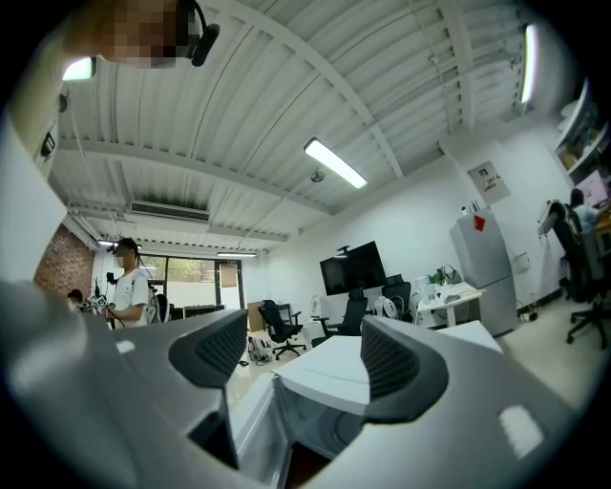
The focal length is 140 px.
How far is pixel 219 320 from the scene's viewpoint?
6.1 centimetres

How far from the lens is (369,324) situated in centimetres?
7.2

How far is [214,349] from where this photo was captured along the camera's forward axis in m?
0.051

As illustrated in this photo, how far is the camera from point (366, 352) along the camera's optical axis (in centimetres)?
7.1

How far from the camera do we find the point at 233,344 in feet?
0.218

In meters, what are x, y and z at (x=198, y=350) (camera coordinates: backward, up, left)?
(-0.041, -0.044, 0.042)

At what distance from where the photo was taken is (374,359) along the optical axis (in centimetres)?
6.2

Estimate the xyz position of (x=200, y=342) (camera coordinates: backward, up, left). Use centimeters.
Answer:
(-4.3, -4.1, 4.1)

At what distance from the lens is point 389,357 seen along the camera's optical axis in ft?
0.171

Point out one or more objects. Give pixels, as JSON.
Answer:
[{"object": "person", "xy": [129, 282]}]

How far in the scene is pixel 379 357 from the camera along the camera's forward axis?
5.9 cm
